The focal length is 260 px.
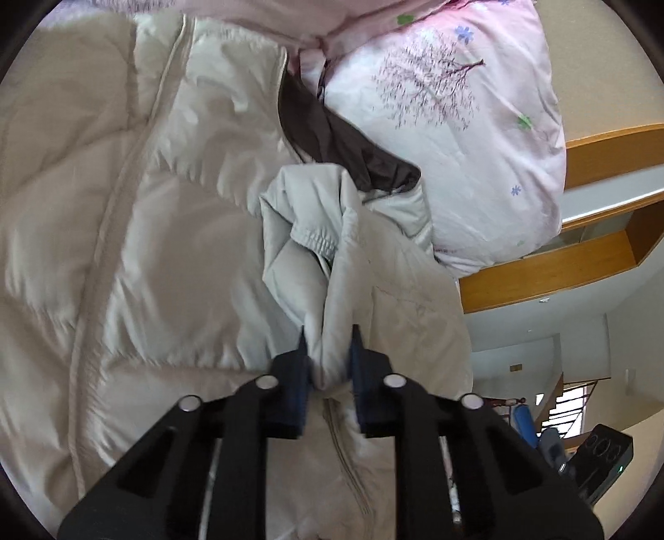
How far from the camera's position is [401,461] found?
4.8cm

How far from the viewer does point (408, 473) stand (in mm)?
43

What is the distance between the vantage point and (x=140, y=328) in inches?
3.01

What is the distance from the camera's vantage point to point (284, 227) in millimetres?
150

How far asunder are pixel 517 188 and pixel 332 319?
0.351 meters

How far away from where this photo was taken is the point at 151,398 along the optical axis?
69 mm

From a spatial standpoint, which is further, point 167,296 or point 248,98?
point 248,98

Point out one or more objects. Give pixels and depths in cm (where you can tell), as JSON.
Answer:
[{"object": "dark box", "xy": [604, 453]}, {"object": "quilted jacket", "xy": [174, 233], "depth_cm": 10.1}]

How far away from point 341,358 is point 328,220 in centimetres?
7.6

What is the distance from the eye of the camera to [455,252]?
41.7 cm

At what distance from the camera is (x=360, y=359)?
0.094 metres

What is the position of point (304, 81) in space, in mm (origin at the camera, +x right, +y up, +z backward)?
(-29, 203, -217)

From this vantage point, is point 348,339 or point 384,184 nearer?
point 348,339

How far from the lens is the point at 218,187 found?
12.9cm

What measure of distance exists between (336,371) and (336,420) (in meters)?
0.064

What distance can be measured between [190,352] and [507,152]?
38.2cm

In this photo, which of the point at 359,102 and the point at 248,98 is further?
the point at 359,102

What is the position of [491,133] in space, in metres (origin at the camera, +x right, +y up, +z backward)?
(0.198, 0.170, -0.234)
